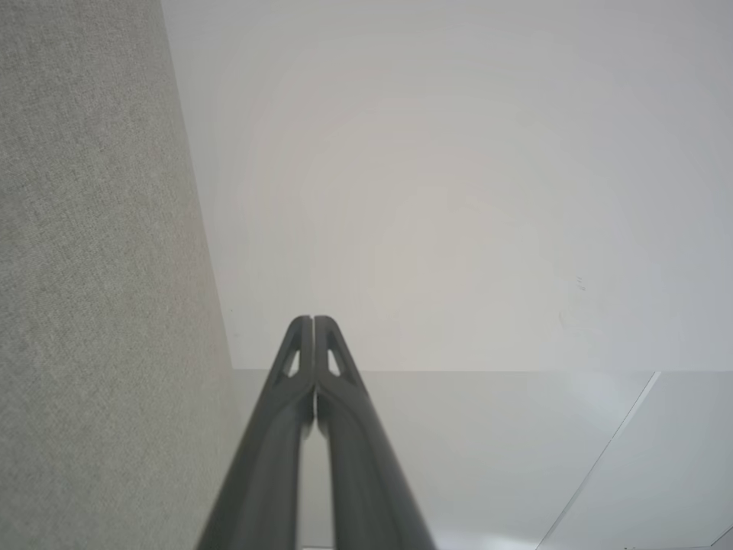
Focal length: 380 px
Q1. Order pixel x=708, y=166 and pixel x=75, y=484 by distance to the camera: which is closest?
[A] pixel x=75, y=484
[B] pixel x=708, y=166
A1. A

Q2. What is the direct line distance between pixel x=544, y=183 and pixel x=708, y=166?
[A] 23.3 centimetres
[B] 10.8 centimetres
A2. A

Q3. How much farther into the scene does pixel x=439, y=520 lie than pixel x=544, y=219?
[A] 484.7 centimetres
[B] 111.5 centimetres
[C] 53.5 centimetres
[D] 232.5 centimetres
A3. C

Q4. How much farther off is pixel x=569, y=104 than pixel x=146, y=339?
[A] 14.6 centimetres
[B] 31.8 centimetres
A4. B

